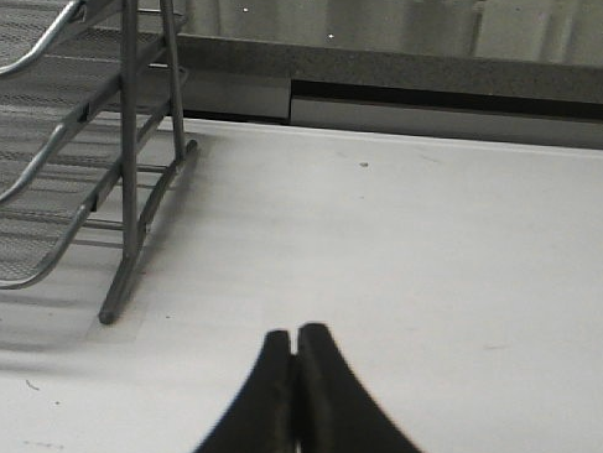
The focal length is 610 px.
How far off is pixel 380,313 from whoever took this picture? That's 415 mm.
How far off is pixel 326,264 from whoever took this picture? That's 461 mm.
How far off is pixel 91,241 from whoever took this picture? That's 461 mm.
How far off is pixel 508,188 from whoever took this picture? That's 596 mm.
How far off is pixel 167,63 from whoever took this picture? That's 496 mm.
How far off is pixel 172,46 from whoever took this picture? That's 487 mm.
